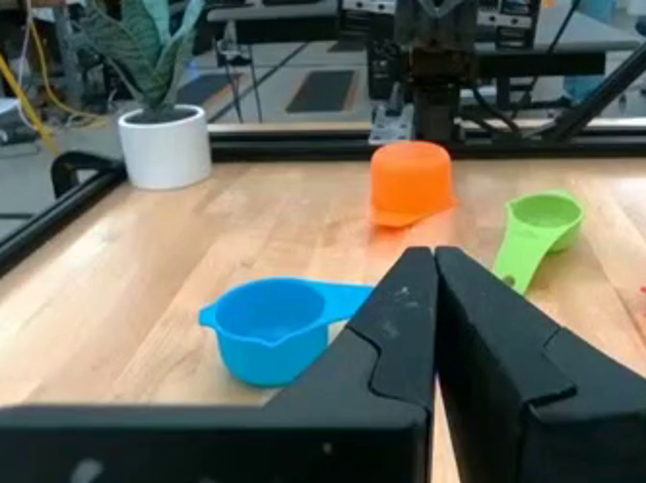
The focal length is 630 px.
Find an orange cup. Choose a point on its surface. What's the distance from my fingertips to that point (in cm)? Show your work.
Where the fingertips would meet: pixel (433, 286), depth: about 11.0 cm
Orange cup: pixel (412, 163), depth: about 58.9 cm
Forward = object depth - fingertip depth = 58.9 - 11.0 = 47.9 cm
Right of the fingertips: about 2.4 cm
Down from the fingertips: about -3.1 cm
Distance = sqrt(forward^2 + right^2 + down^2) = sqrt(47.9^2 + 2.4^2 + (-3.1)^2) = 48.1 cm
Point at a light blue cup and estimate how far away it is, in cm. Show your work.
Location: (274, 315)
Edges: (223, 361), (339, 283)
Span in pixels = sqrt((339 - 223)^2 + (361 - 283)^2) = 140 px
Real span: about 8.5 cm
Distance = focal length * real span / span in pixels = 630 * 8.5 / 140 = 38.2 cm
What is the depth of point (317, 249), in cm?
55.3
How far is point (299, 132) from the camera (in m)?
0.842
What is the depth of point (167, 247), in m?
0.564
